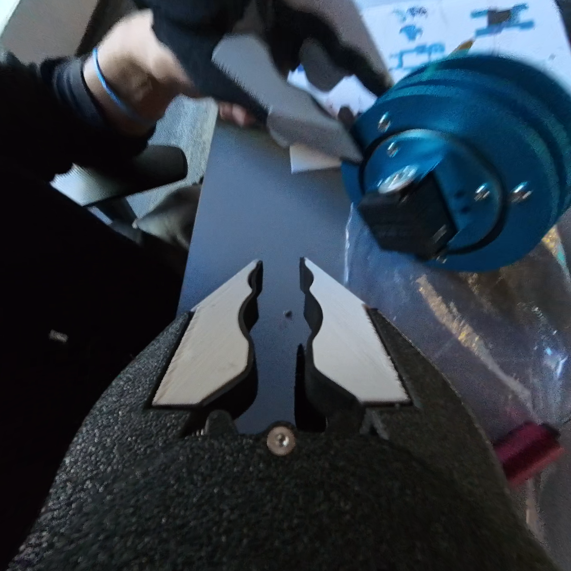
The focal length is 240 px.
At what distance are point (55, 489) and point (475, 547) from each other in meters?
0.076

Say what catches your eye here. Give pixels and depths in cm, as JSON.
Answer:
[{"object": "assembly", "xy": [495, 147], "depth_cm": 10.5}, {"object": "grey table", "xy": [261, 215], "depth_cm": 22.3}, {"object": "tiny dark screw", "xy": [288, 313], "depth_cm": 19.6}]

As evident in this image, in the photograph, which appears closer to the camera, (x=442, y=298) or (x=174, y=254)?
(x=442, y=298)

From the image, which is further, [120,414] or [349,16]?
[349,16]

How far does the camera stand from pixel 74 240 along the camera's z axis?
23.8cm

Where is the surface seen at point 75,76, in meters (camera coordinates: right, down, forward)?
(-0.206, -0.205, 0.238)

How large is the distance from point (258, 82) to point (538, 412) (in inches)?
10.74

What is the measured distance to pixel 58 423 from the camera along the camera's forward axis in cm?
20.6

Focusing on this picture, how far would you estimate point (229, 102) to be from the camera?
13.8 centimetres

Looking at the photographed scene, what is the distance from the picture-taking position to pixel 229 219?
8.82 inches

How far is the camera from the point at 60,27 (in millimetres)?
1271

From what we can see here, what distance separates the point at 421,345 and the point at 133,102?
343 mm

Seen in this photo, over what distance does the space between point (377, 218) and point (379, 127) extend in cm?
4.8

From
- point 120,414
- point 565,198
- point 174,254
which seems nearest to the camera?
point 120,414

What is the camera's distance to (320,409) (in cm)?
7.6

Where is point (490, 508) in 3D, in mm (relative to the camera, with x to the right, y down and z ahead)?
(38, 42, 45)

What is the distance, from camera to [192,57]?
0.426 ft

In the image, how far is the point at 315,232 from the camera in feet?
0.703
